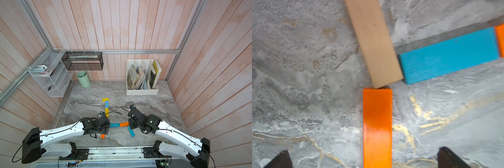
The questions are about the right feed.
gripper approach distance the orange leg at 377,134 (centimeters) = 4.2
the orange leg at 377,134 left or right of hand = right
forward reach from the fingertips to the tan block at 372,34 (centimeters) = 7.4
